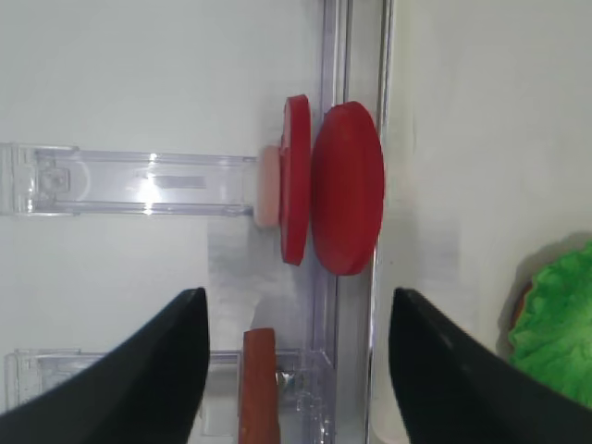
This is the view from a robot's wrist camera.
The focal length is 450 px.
<question>I'd like the distance from the camera to the point at (449, 160). Use metres. Leave out the unit.</question>
<answer>0.271</answer>
<question>Along the viewing direction, how far away is the tomato slices located at (333, 198) in metres? Leave out the unit.</question>
<answer>0.202</answer>
<question>The point at (348, 367) — depth in metres? Leave out the unit.</question>
<answer>0.275</answer>
<question>Give an estimate of the distance between the point at (46, 425) and the tomato slices located at (333, 198). Use metres. Leave out the unit.</question>
<answer>0.152</answer>
